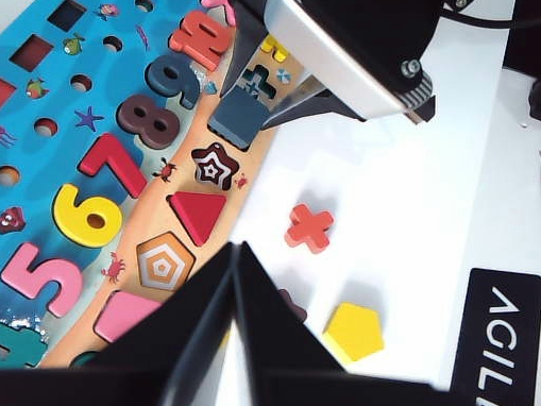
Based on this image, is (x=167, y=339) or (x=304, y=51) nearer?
(x=167, y=339)

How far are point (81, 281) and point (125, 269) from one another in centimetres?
2.6

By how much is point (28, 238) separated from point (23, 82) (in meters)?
0.094

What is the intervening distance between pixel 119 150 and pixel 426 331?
0.230 meters

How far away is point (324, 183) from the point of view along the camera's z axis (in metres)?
0.366

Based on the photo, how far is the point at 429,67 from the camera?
44.5cm

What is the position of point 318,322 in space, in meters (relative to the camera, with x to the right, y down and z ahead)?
(0.031, 0.077, 0.315)

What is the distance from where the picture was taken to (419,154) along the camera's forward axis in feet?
1.297

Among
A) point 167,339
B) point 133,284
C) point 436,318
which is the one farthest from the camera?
point 436,318

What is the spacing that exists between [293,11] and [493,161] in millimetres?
336

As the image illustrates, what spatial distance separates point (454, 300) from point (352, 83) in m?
0.240

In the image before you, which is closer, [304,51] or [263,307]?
[263,307]

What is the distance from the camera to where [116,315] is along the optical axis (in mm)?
258

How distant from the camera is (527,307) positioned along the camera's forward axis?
1.251ft

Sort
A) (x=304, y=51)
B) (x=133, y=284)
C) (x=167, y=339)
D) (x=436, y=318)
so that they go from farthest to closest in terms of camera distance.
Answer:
(x=436, y=318) → (x=133, y=284) → (x=304, y=51) → (x=167, y=339)

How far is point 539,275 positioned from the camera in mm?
398

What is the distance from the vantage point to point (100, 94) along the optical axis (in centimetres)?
29.6

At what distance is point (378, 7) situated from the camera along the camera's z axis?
0.183 meters

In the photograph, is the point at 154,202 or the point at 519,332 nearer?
the point at 154,202

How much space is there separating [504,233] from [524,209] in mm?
36

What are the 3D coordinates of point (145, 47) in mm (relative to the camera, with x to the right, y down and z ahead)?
(-85, -105, 322)

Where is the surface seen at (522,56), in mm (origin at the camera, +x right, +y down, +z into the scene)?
(262, -153, 504)

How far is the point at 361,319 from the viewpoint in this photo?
308mm
